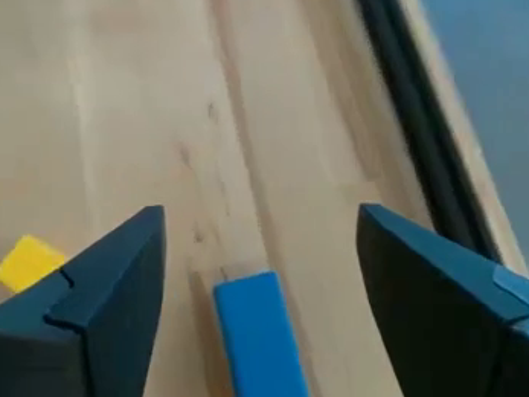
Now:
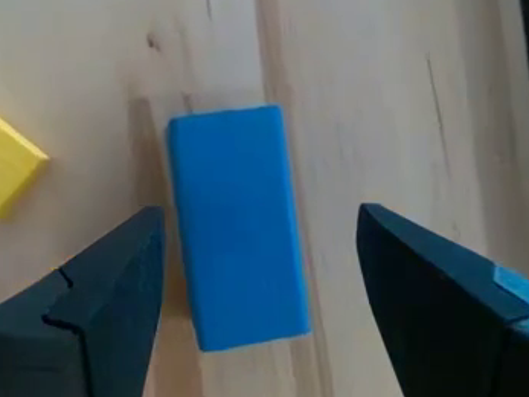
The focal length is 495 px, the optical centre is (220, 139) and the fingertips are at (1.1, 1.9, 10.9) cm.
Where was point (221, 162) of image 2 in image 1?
[247, 308]
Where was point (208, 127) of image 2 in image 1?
[238, 288]
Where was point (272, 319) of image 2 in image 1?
out of view
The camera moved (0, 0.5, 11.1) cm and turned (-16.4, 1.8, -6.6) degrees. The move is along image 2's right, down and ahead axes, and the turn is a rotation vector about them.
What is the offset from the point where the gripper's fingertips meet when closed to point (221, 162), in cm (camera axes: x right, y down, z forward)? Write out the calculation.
Same point in image 1: (247, 308)
Lens distortion: small
Corrected for the turn = (247, 308) rotated by (16.4, -1.8, 6.6) degrees = (220, 161)
Disparity in x = 220 − 221 = -1 px, too small to triangulate
Estimated depth ≈ 12.5 cm
Right of the camera = (x − centre x) × depth ÷ focal length = (221 − 220) × 12.5 ÷ 495 = 0.0 cm
Down from the camera = (y − centre y) × depth ÷ focal length = (162 − 139) × 12.5 ÷ 495 = 0.6 cm
From the fingertips = (right, down, depth) − fingertips = (0.0, 0.6, 12.5) − (1.1, 1.9, 10.9) = (-1.1, -1.3, 1.6) cm
Would closing now pinch that exact spot? no
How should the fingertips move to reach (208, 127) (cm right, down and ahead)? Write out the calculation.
Same point in image 1: (238, 288)
Lens distortion: small, but the point shifts too little to triangulate reliably
Estimated depth ≈ 12.5 cm
Right of the camera = (x − centre x) × depth ÷ focal length = (208 − 220) × 12.5 ÷ 495 = -0.3 cm
Down from the camera = (y − centre y) × depth ÷ focal length = (127 − 139) × 12.5 ÷ 495 = -0.3 cm
From the fingertips = (right, down, depth) − fingertips = (-0.3, -0.3, 12.5) − (1.1, 1.9, 10.9) = (-1.4, -2.2, 1.6) cm
Would closing now pinch that exact spot? no
